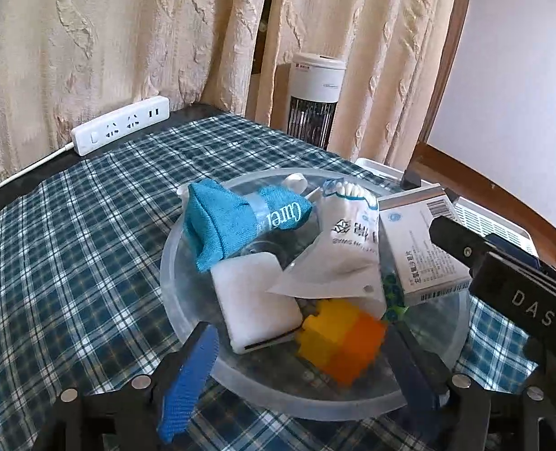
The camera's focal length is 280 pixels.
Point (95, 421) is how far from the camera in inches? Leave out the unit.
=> 2
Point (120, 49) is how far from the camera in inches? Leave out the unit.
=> 13
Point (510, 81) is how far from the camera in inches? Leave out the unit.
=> 56
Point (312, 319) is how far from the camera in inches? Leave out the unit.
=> 6
